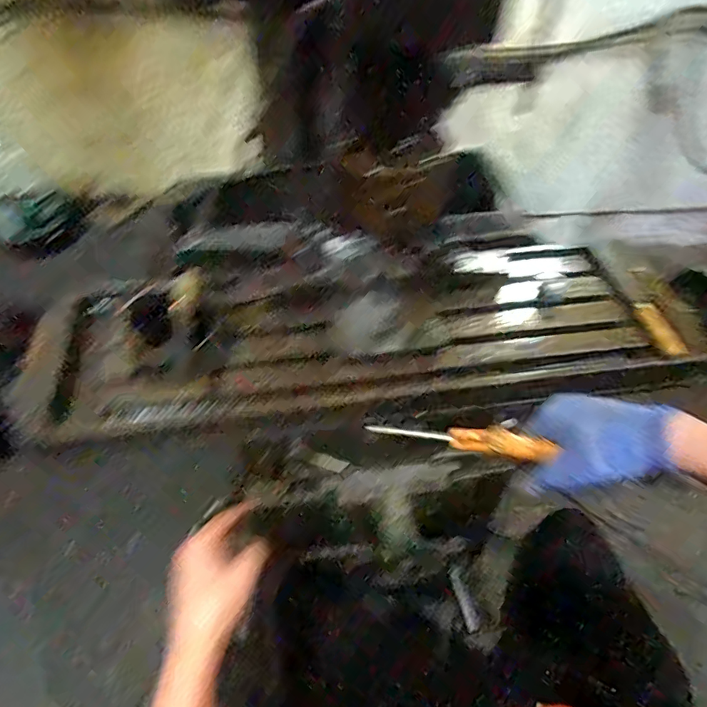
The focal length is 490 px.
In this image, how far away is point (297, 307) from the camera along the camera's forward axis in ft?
1.971

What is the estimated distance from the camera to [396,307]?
1.991ft

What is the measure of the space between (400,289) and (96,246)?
3.808ft

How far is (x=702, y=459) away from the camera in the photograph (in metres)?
0.367

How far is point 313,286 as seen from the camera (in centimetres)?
59.7

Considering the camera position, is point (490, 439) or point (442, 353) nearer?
point (490, 439)

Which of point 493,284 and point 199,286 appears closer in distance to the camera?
point 199,286

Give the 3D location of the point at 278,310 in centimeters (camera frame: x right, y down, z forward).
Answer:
(-9.3, -5.4, 59.9)

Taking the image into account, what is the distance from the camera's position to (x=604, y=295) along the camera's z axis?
664 millimetres

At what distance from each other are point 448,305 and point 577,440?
0.893ft

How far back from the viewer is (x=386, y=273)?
1.997 ft

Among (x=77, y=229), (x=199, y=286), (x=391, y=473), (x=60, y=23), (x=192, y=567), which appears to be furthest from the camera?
(x=77, y=229)

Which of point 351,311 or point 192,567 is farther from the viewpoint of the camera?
point 351,311

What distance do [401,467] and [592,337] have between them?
0.962 feet

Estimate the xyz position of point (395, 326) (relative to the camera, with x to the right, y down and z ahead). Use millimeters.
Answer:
(52, -33, 603)

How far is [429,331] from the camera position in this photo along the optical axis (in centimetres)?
60.9

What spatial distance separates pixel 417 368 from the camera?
58.6 centimetres

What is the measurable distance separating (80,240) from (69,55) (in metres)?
0.466

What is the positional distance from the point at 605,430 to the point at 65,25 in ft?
5.019

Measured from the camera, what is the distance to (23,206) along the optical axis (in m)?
1.363

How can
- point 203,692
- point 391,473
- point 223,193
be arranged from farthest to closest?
point 223,193 > point 391,473 > point 203,692

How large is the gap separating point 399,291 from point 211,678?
444 mm

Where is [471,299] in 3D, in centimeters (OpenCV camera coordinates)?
(15.3, -7.0, 63.9)
